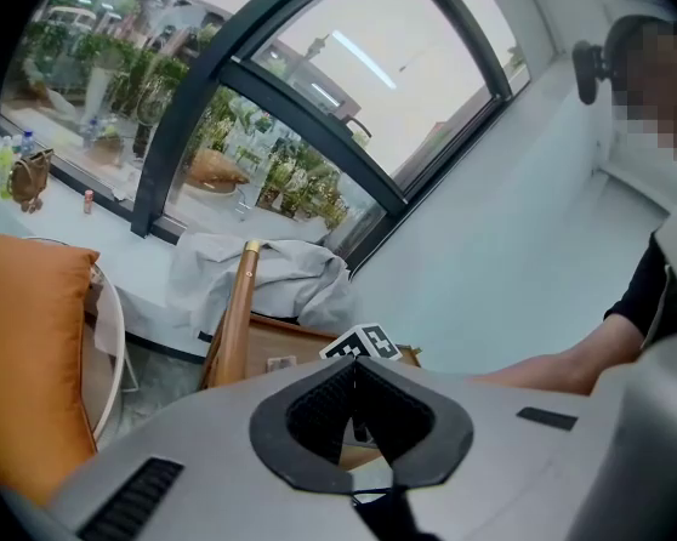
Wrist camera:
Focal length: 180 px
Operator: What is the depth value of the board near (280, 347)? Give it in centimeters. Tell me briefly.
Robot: Measured from the camera, the board near (280, 347) is 34.7 centimeters away.
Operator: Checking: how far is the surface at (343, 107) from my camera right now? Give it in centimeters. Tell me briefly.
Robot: From the viewpoint of this photo, the surface at (343, 107) is 51.5 centimeters away.
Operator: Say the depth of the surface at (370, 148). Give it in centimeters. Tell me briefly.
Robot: The surface at (370, 148) appears at a camera distance of 62.4 centimeters.
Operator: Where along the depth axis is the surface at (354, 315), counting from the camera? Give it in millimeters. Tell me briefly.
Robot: The camera sees the surface at (354, 315) at a depth of 800 millimeters.
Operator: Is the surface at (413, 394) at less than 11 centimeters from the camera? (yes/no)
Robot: Yes.
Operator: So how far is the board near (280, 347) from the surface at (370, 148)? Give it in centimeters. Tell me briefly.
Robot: Straight-line distance, the board near (280, 347) to the surface at (370, 148): 72.4 centimeters.
